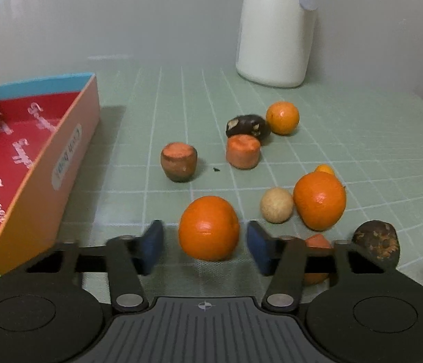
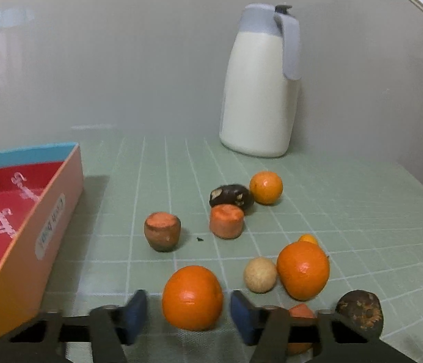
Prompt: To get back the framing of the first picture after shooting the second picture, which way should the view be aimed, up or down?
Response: down

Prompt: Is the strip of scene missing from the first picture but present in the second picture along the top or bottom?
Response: top

